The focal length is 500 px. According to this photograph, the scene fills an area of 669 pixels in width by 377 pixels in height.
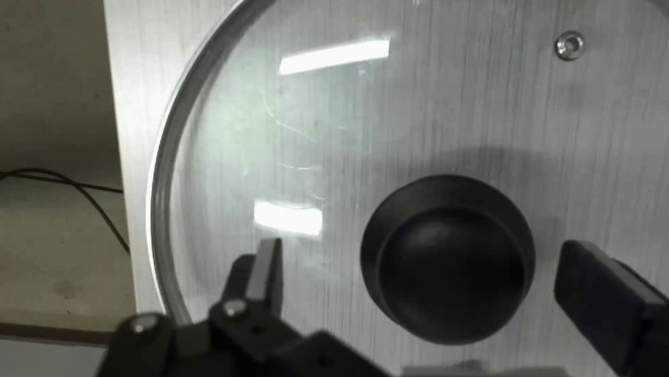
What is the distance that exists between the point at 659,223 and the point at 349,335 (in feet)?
0.445

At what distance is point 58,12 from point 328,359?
1.150 m

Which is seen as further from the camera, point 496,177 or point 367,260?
point 496,177

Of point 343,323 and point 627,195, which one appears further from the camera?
point 343,323

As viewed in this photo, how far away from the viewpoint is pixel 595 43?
0.613 feet

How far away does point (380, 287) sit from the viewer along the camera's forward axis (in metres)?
0.159

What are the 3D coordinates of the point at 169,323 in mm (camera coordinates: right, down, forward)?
(-36, 29, 107)

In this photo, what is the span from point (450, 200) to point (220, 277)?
0.124 meters

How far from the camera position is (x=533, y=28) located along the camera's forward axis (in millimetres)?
189

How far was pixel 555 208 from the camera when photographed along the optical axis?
204 mm

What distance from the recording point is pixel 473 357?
0.740 ft

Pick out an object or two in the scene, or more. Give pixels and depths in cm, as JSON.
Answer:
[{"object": "knob", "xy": [450, 267], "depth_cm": 15.0}]

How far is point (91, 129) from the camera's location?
1.077 m

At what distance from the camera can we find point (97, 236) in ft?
3.754

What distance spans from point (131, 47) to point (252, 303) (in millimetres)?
146

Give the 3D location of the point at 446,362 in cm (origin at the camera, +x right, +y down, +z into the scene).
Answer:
(5.1, 7.9, 22.8)

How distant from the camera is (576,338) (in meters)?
0.216

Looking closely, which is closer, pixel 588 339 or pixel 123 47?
pixel 588 339
